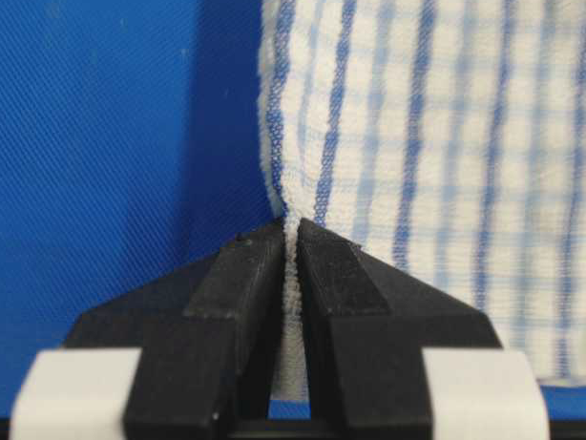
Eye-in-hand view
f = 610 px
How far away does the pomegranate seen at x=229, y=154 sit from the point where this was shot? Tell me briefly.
I don't see a pomegranate.
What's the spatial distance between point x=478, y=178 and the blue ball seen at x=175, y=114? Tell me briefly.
No blue ball in view, so I can't say.
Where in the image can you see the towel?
x=448, y=158
